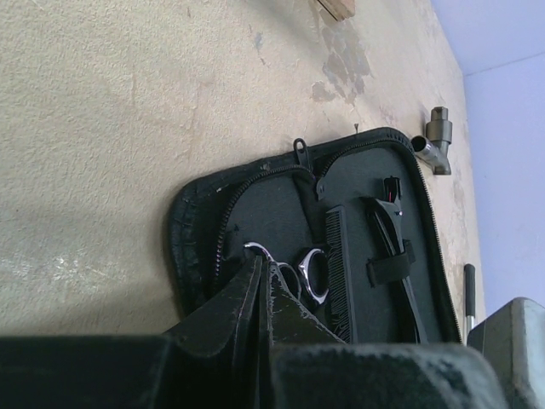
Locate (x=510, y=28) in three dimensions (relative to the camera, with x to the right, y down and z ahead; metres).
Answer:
(0.416, -0.307, 0.625)

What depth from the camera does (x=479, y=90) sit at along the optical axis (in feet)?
2.439

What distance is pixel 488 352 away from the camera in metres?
0.106

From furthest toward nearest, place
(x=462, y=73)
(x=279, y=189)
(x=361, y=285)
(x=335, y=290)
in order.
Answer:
(x=462, y=73), (x=361, y=285), (x=335, y=290), (x=279, y=189)

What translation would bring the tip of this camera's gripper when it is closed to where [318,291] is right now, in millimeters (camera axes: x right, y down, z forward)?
(28, 19, 39)

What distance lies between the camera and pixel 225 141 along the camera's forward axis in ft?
0.530

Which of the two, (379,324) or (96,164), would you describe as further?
(379,324)

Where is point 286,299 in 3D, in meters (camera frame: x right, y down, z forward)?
(0.004, 0.026, 0.099)

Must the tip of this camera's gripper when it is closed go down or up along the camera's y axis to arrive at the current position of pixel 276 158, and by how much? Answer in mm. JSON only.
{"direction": "up", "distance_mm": 48}

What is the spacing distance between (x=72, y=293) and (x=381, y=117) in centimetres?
28.7

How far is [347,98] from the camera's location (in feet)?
0.890

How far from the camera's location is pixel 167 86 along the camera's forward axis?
139 millimetres

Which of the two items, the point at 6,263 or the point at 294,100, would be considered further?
the point at 294,100

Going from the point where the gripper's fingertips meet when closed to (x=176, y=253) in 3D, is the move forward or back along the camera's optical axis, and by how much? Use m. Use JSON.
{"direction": "back", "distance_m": 0.023}

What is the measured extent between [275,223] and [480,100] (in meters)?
0.742

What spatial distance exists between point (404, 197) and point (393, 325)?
0.278ft

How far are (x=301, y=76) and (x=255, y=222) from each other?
4.24 inches

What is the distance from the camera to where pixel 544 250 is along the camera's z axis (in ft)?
2.003

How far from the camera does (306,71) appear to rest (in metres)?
0.227

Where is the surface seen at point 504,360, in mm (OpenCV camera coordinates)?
(63, 42, 96)

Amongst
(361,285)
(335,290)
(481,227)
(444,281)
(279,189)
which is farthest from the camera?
(481,227)

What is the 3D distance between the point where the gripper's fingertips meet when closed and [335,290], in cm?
6.7

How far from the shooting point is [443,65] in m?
0.590

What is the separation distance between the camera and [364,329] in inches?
8.62

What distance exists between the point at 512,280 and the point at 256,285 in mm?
677

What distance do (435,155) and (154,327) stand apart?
1.198 ft

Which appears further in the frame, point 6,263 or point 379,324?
point 379,324
